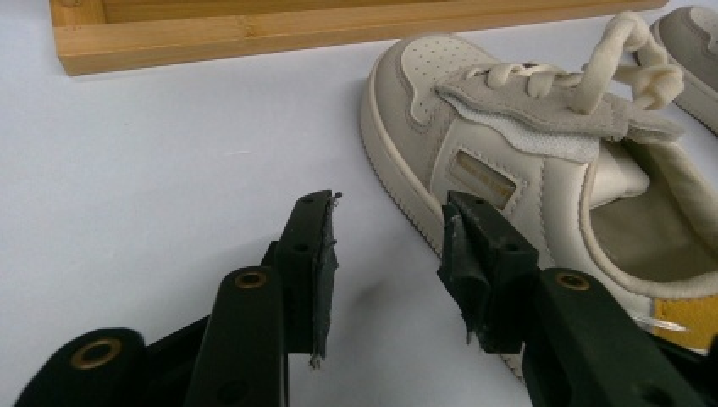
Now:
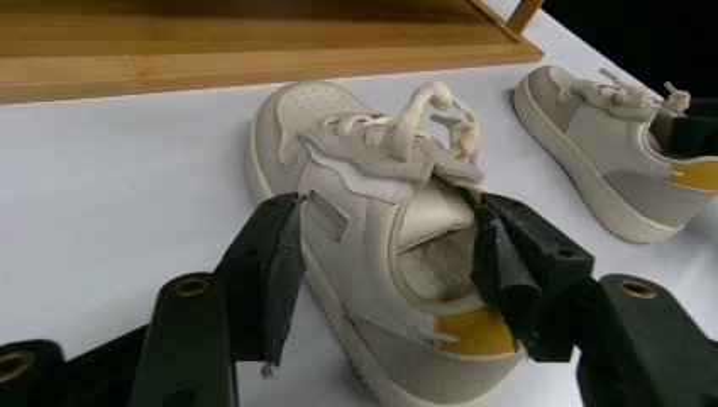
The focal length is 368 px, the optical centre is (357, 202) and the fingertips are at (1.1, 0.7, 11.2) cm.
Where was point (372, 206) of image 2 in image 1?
[549, 167]
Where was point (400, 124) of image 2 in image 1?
[593, 66]
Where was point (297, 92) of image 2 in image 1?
[419, 44]
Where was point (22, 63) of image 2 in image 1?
[141, 27]
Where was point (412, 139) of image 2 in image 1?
[605, 85]
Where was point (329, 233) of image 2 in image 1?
[486, 199]
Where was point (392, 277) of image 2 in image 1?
[587, 250]
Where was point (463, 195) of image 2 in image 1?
[633, 157]
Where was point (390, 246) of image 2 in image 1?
[581, 214]
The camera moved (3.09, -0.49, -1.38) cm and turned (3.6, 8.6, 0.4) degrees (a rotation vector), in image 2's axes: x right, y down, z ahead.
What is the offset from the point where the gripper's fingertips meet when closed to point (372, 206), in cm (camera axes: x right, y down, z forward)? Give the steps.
Same point in image 1: (549, 167)
Lens distortion: small
Corrected for the turn = (549, 167) rotated by (-3.6, -8.6, -0.4) degrees = (483, 191)
Parallax in x = 483 - 372 = 111 px
Pixels from centre = 483 - 357 = 126 px
Depth = (focal length * move right - pixels from centre * move ahead) / parallax = (368 * 3.09 - 126 * (-1.38)) / 111 = (1137.12 - (-173.88)) / 111 = 1311 / 111 = 11.8 cm
Right of the camera = (x - centre x) * depth / focal length = (372 - 357) * 11.8 / 368 = 0.5 cm
Down from the camera = (y - centre y) * depth / focal length = (206 - 202) * 11.8 / 368 = 0.1 cm
From the fingertips = (right, down, depth) - fingertips = (0.5, 0.1, 11.8) - (1.1, 0.7, 11.2) = (-0.6, -0.6, 0.6) cm
Is that point where the fingertips would close? maybe
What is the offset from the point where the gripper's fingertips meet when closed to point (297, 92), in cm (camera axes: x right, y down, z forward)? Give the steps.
Same point in image 1: (419, 44)
Lens distortion: small
Corrected for the turn = (419, 44) rotated by (-3.6, -8.6, -0.4) degrees = (361, 72)
Parallax in x = 361 - 297 = 64 px
Pixels from centre = 361 - 357 = 4 px
Depth = (focal length * move right - pixels from centre * move ahead) / parallax = (368 * 3.09 - 4 * (-1.38)) / 64 = (1137.12 - (-5.52)) / 64 = 1142.64 / 64 = 17.9 cm
Right of the camera = (x - centre x) * depth / focal length = (297 - 357) * 17.9 / 368 = -2.9 cm
Down from the camera = (y - centre y) * depth / focal length = (92 - 202) * 17.9 / 368 = -5.4 cm
From the fingertips = (right, down, depth) - fingertips = (-2.9, -5.4, 17.9) - (1.1, 0.7, 11.2) = (-4.0, -6.1, 6.7) cm
Is that point where the fingertips would close? no
